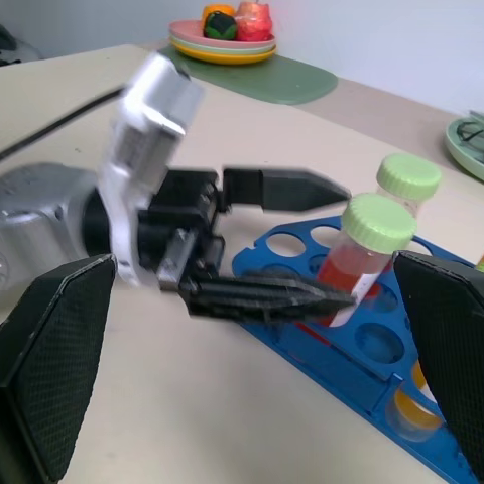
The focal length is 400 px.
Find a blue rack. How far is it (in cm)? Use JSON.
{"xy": [361, 360], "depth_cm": 21.5}
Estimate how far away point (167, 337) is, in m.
0.269
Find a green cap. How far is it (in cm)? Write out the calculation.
Position in the image: (377, 222)
Edge pixels: (347, 205), (410, 241)
Span in the image = √((410 - 347)² + (241 - 205)²) = 73 px
Actual span ≈ 3.3 cm
Distance = focal length × actual span / span in the image = 400 × 3.3 / 73 = 18.1 cm
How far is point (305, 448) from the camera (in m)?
0.221
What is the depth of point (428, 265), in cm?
8.5
